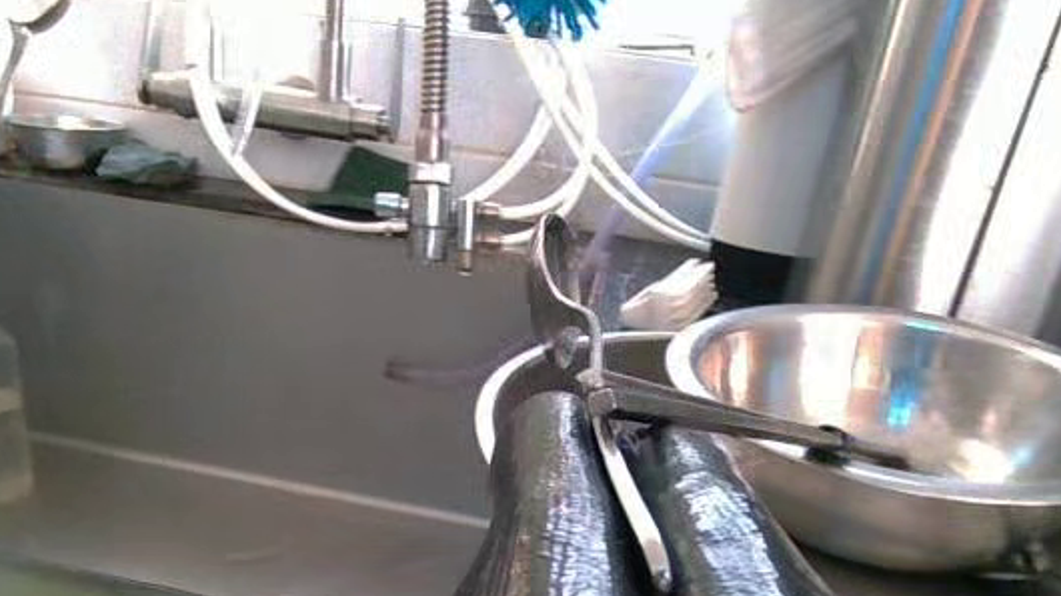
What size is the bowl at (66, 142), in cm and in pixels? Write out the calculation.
Real size ~ 8.1 cm
Endpoints: (13, 142), (123, 142)
Size in the image = 123 - 13 = 110 px
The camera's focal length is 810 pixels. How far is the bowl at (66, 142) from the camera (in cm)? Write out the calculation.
Depth = focal length * real size / size in the image = 810 * 8.1 / 110 = 59.6 cm
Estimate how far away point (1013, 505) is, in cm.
15.9
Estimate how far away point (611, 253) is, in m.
0.503
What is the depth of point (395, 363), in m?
0.573
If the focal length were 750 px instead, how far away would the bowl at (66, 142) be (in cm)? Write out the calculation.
Depth = focal length * real size / size in the image = 750 * 8.1 / 110 = 55.2 cm
